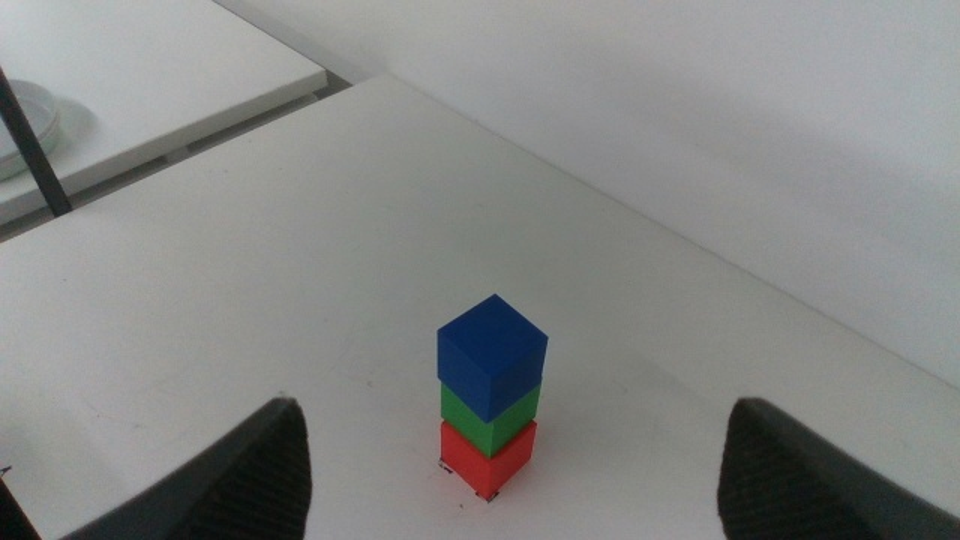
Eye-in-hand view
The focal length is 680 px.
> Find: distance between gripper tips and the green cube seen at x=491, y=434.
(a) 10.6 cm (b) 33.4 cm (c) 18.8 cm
b
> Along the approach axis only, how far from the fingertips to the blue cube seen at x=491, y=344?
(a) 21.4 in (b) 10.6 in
b
